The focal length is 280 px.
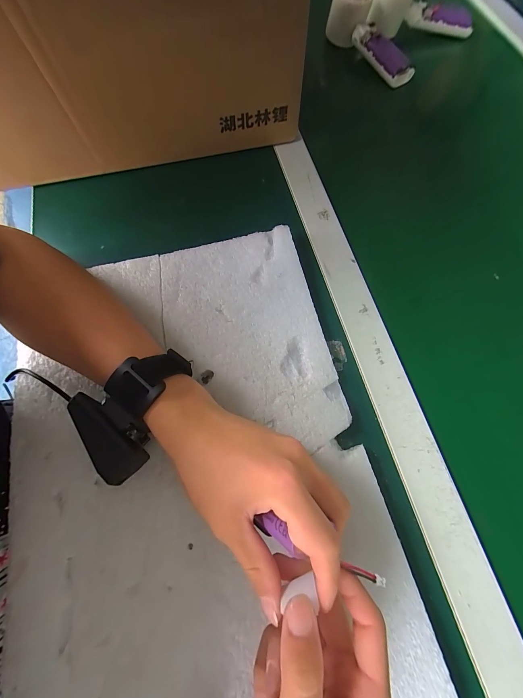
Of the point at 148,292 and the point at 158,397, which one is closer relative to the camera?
the point at 158,397

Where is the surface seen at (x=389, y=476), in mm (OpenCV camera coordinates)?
(108, 105, 245)

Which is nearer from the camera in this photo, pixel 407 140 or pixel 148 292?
pixel 148 292

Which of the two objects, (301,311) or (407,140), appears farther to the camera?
(407,140)

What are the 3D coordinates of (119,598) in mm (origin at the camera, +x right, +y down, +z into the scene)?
(-99, 172, 208)

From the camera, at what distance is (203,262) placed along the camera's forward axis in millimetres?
286

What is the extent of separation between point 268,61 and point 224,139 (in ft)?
0.284

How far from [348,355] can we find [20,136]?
39.0 centimetres

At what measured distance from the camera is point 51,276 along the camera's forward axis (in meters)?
0.215

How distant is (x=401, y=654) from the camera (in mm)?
202

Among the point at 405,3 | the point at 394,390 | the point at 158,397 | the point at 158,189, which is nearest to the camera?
the point at 158,397

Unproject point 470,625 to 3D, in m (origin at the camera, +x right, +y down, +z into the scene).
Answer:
(0.151, 0.197, 0.217)

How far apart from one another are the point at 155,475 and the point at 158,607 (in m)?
0.084

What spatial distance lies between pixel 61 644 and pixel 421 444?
29.9 cm

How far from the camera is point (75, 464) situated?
0.761ft

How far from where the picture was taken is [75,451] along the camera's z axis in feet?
0.773

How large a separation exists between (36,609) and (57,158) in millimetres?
404

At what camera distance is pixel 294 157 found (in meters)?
0.342

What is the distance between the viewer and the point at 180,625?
206 mm

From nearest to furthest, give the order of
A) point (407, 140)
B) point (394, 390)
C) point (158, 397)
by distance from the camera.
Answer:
point (158, 397), point (394, 390), point (407, 140)

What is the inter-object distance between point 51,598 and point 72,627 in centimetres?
2.4

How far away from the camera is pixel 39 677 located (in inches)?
7.69

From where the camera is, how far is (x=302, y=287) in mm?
280
